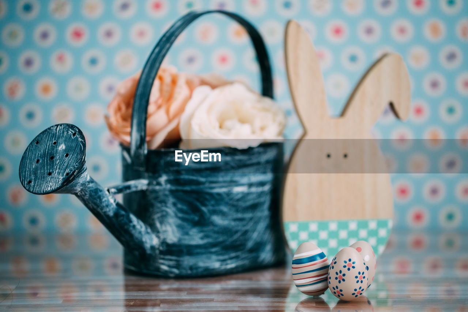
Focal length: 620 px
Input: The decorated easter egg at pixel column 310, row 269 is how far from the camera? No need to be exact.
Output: 468 millimeters
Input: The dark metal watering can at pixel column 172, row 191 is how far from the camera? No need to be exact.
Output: 522 millimeters
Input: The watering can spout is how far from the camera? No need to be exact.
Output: 454 millimeters
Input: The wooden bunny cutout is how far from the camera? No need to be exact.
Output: 556 millimeters
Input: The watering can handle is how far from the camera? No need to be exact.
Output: 515 millimeters
